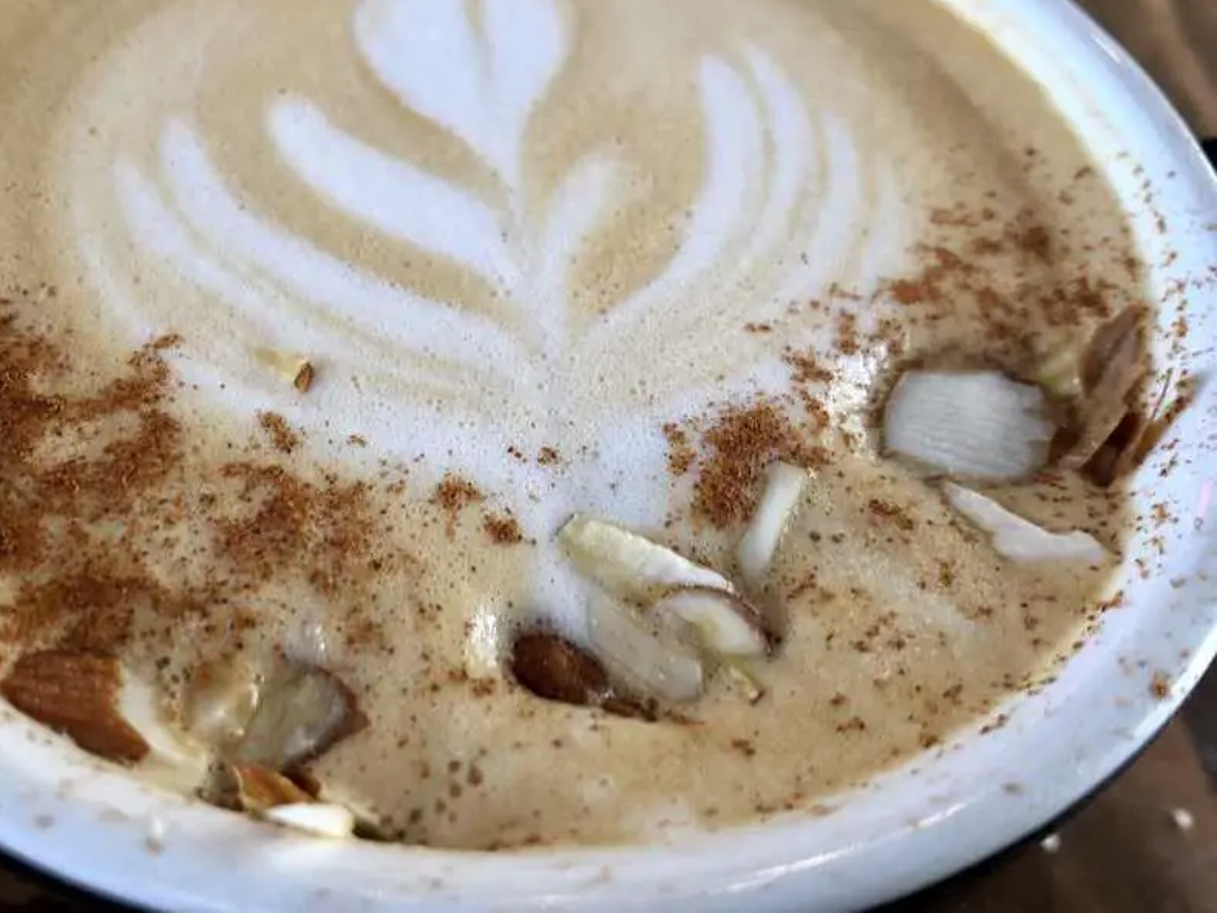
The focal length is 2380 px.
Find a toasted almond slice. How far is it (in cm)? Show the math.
Position in the image: (630, 561)
Edge pixels: (558, 536), (731, 590)
Size in the image = √((731 − 558)² + (590 − 536)²) = 181 px
Actual size ≈ 1.2 cm
Distance = focal length × actual size / size in the image = 2380 × 1.2 / 181 = 15.8 cm
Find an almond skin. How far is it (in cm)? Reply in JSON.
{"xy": [76, 700], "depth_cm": 14.3}
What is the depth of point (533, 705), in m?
0.146
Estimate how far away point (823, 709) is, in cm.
14.7
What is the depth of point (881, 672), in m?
0.149
